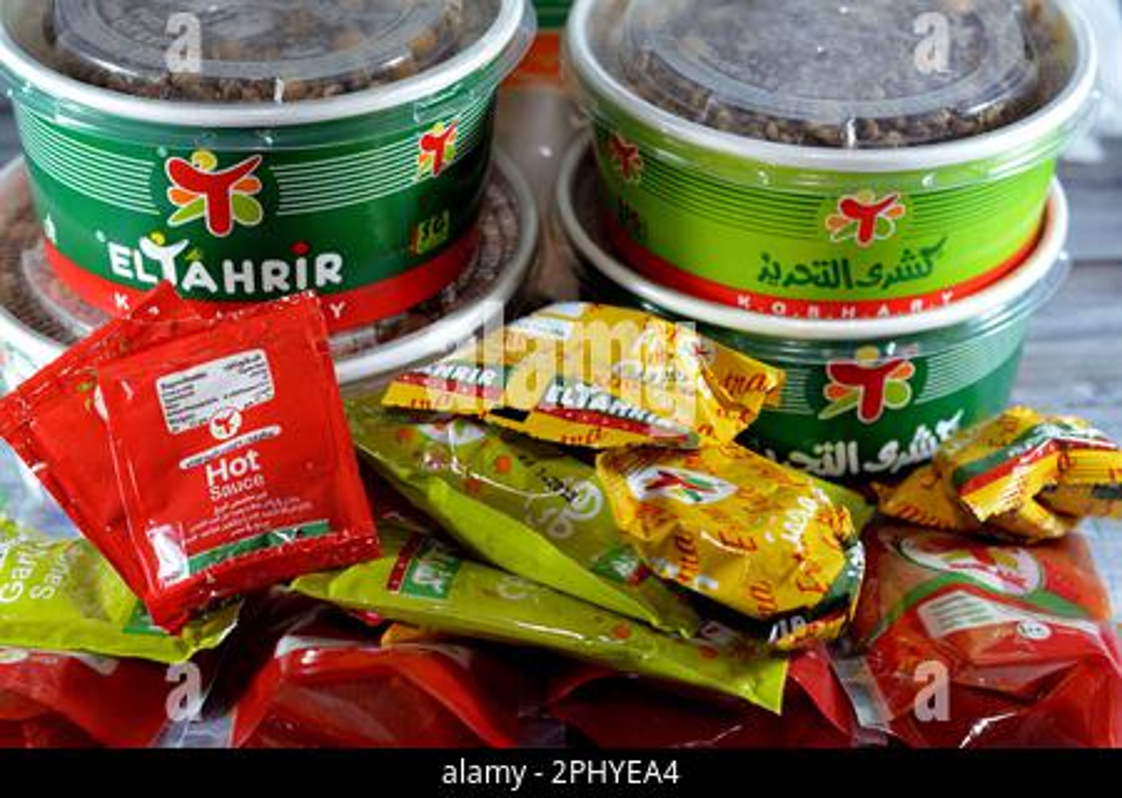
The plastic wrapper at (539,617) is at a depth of 59.2 cm.
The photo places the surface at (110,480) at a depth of 59.6 cm.
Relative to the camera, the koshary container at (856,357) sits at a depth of 67.4 cm.
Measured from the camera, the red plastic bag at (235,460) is 60.0 cm away.
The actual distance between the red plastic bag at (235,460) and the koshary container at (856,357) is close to 18.7 cm.
